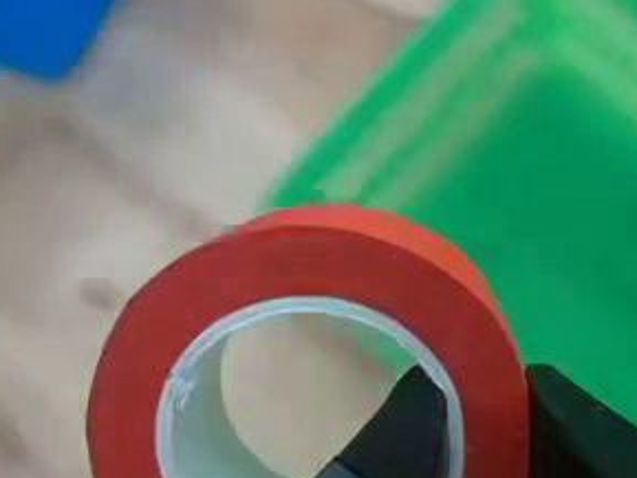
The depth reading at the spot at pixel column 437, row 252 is 4 inches.
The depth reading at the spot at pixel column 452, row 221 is 9 inches.
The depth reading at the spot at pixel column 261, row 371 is 10 inches.
